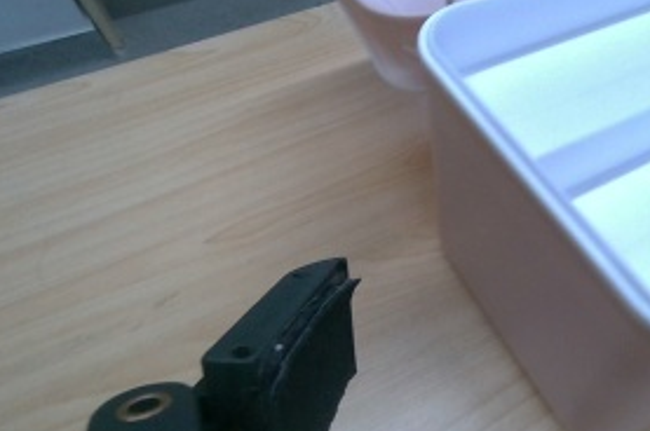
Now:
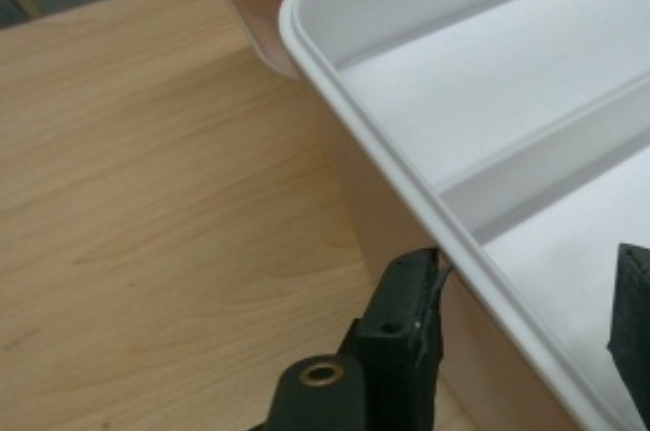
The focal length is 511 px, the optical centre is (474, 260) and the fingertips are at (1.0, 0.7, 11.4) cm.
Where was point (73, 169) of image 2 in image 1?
[203, 168]
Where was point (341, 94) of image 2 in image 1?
[465, 94]
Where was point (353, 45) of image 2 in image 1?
[471, 60]
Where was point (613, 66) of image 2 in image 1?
out of view
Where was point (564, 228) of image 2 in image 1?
[611, 203]
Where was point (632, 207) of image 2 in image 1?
out of view
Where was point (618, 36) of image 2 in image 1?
out of view
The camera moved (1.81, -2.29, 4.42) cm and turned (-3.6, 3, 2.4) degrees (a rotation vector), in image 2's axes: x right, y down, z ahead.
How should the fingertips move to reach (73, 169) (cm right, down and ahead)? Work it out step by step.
In image 1: (203, 168)
Lens distortion: small
With the camera's turn undone = (203, 168) rotated by (3.6, -3, -2.4) degrees = (159, 144)
Shift in x = 159 - 73 = 86 px
Pixels from centre = 159 - 474 = -315 px
Depth = (focal length * move right - pixels from centre * move ahead) / shift = (511 * 1.81 - (-315) * 4.42) / 86 = (924.91 - (-1392.3)) / 86 = 2317.21 / 86 = 26.9 cm
Right of the camera ~ -21.3 cm
Down from the camera ~ -4.9 cm
From the fingertips = (right, down, depth) - fingertips = (-21.3, -4.9, 26.9) - (1.0, 0.7, 11.4) = (-22.3, -5.6, 15.5) cm
If I closed now, would that point be between the fingertips? no
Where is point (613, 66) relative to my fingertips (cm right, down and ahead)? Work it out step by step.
In image 1: out of view, so can't triangulate
Depth ~ 17.1 cm
Right of the camera = (x - centre x) * depth / focal length = (613 - 474) * 17.1 / 511 = 4.7 cm
Down from the camera = (y - centre y) * depth / focal length = (66 - 260) * 17.1 / 511 = -6.5 cm
From the fingertips = (right, down, depth) - fingertips = (4.7, -6.5, 17.1) - (1.0, 0.7, 11.4) = (3.7, -7.2, 5.7) cm
If I closed now, would that point be between the fingertips? no
